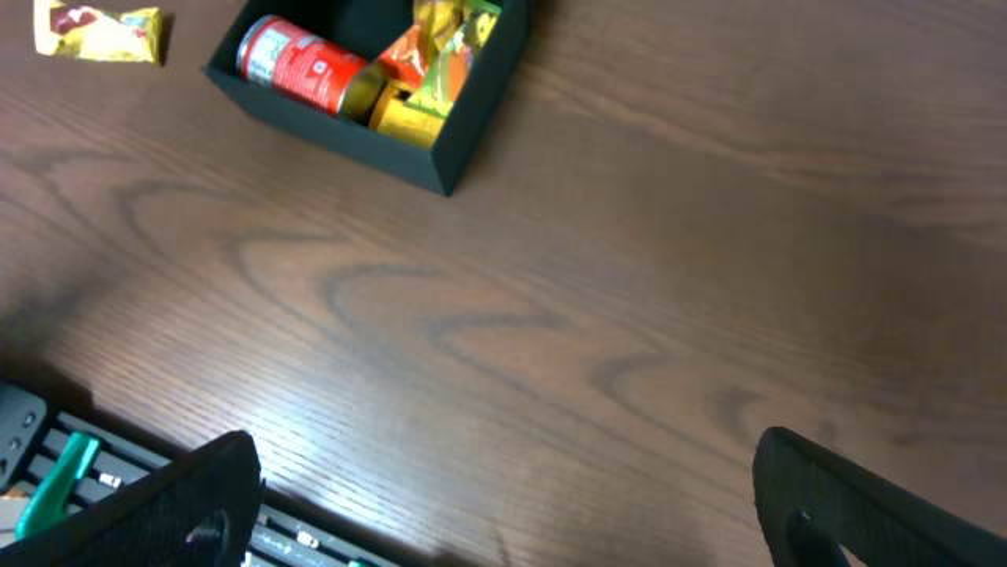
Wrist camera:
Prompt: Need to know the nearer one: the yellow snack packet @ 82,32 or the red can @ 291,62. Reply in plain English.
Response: Between the yellow snack packet @ 82,32 and the red can @ 291,62, the one more in the foreground is the red can.

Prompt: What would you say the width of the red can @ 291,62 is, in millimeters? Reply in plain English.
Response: In reality, the red can @ 291,62 is 51 millimeters wide.

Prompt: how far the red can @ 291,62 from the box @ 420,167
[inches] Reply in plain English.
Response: Going straight from the red can @ 291,62 to the box @ 420,167 covers 5.1 inches.

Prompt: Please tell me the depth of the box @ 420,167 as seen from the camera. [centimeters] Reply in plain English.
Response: Along the camera's viewing axis, the box @ 420,167 is 39.2 centimeters out.

